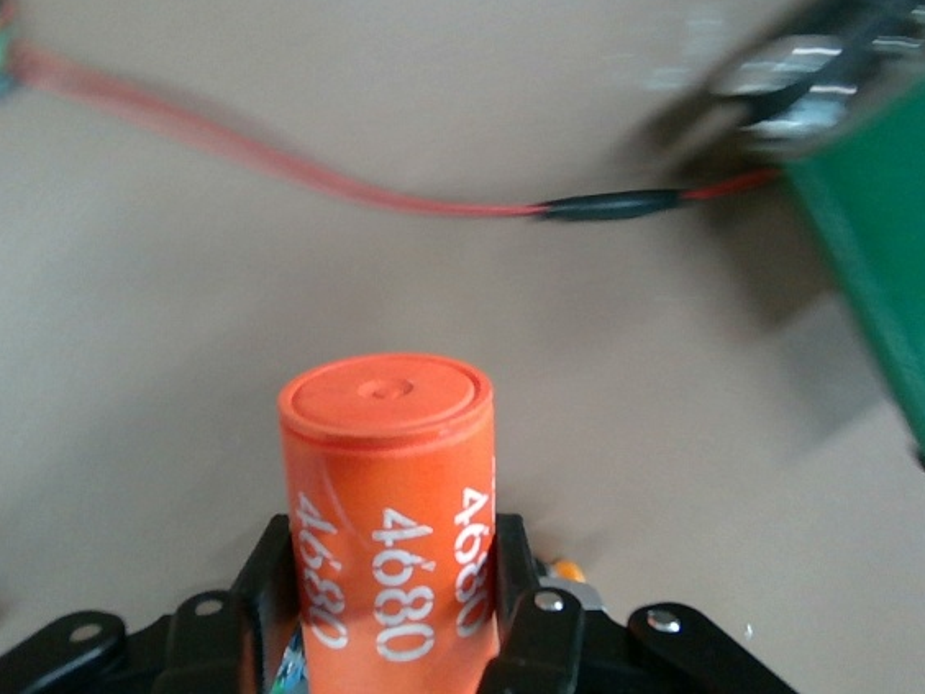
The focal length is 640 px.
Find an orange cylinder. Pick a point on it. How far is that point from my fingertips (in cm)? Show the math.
Where the fingertips would meet: at (398, 547), depth ≈ 16.4 cm
Orange cylinder: at (387, 435), depth ≈ 11.3 cm
Forward = object depth - fingertip depth = 11.3 - 16.4 = -5.1 cm
Right of the fingertips ≈ 0.1 cm
Down from the fingertips ≈ -3.9 cm
Straight-line distance = √(forward² + right² + down²) = √((-5.1)² + 0.1² + (-3.9)²) = 6.4 cm
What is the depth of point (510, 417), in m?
0.283
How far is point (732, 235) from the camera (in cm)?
26.9
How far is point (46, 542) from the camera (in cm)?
27.1
